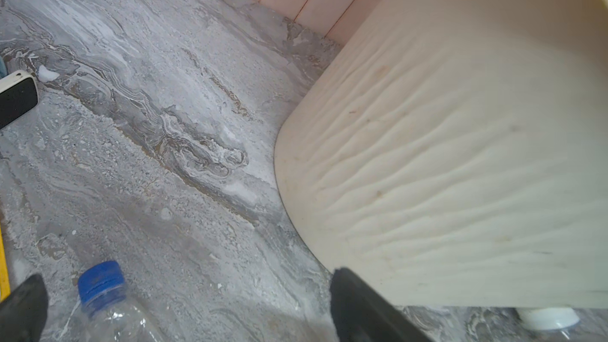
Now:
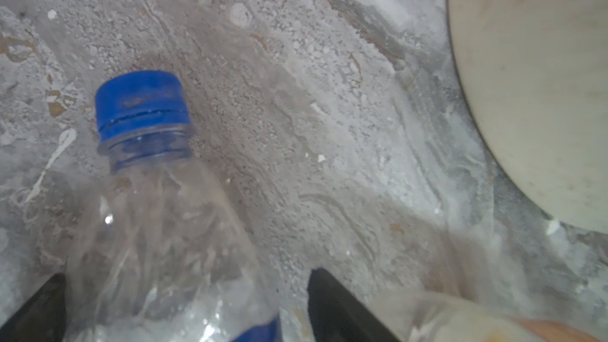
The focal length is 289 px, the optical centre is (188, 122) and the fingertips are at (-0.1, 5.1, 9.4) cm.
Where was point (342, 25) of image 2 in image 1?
[220, 208]
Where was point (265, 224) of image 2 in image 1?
[191, 332]
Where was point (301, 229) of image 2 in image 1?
[213, 332]
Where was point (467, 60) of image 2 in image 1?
[291, 214]
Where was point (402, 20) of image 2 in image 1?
[253, 199]
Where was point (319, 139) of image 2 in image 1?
[217, 274]
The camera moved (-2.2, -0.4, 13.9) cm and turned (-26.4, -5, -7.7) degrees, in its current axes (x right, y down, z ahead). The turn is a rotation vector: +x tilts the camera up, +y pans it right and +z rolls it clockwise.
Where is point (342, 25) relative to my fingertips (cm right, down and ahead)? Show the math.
Same point in image 1: (220, 208)
Lens distortion: small
With the camera's turn undone = (220, 208) rotated by (26.4, 5, 7.7) degrees = (242, 78)
Shift in x = 242 - 342 = -100 px
Pixels from centre = 242 - 188 = 54 px
Depth = (focal length × move right - pixels from centre × move ahead) / shift = (289 × (-2.2) - 54 × 13.9) / (-100) = (-635.8 - 750.6) / (-100) = -1386.4 / (-100) = 13.9 cm
Right of the camera ≈ 7.4 cm
Down from the camera ≈ -4.4 cm
From the fingertips = (right, down, depth) - fingertips = (7.4, -4.4, 13.9) - (-0.1, 5.1, 9.4) = (7.5, -9.5, 4.5) cm
Would the fingertips close on that exact spot? no
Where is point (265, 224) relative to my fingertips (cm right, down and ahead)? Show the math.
Same point in image 1: (191, 332)
Lens distortion: small
With the camera's turn undone = (191, 332) rotated by (26.4, 5, 7.7) degrees = (199, 172)
Shift in x = 199 - 265 = -66 px
Pixels from centre = 199 - 188 = 11 px
Depth = (focal length × move right - pixels from centre × move ahead) / shift = (289 × (-2.2) - 11 × 13.9) / (-66) = (-635.8 - 152.9) / (-66) = -788.7 / (-66) = 12.0 cm
Right of the camera ≈ 3.2 cm
Down from the camera ≈ 3.9 cm
From the fingertips = (right, down, depth) - fingertips = (3.2, 3.9, 12.0) - (-0.1, 5.1, 9.4) = (3.3, -1.2, 2.6) cm
Would the fingertips close on that exact spot? no
